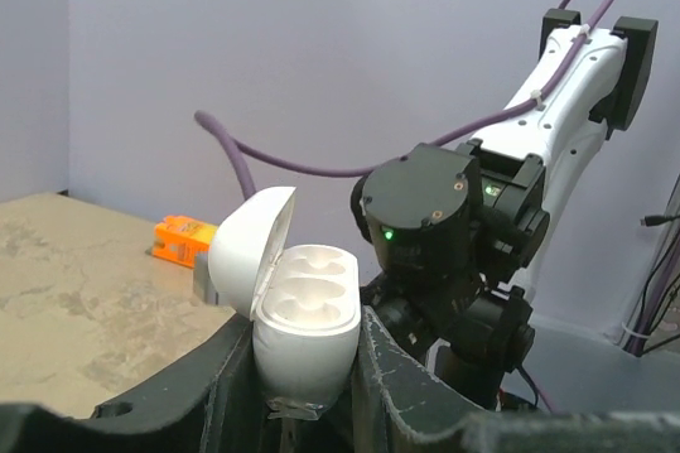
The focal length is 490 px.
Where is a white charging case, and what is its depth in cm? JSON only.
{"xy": [298, 290], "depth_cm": 11.8}
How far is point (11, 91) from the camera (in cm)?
78.4
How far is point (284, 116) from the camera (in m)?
0.802
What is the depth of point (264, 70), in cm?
78.9
